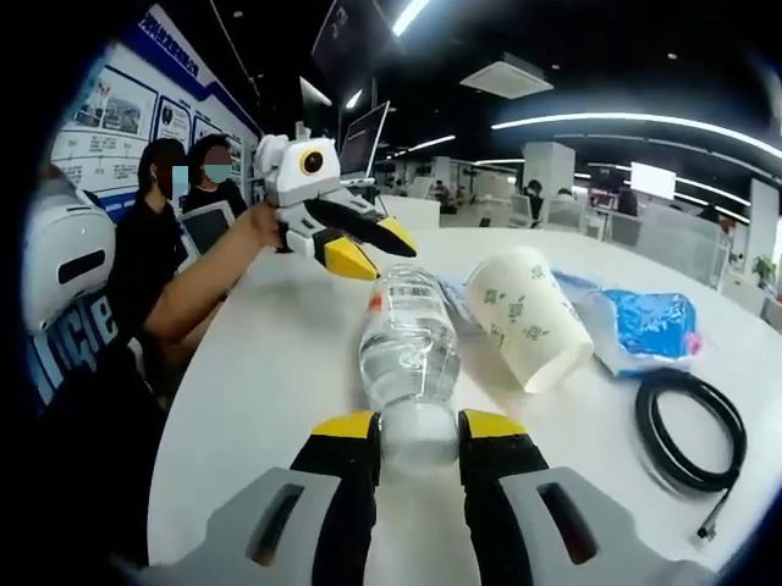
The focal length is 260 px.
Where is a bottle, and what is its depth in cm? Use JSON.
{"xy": [408, 359], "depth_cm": 12.9}
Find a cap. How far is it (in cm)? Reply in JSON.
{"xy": [419, 436], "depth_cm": 9.4}
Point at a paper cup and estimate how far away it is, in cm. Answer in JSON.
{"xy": [517, 299], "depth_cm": 15.0}
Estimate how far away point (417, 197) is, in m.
2.689
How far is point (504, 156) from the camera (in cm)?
474.6
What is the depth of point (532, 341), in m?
0.135
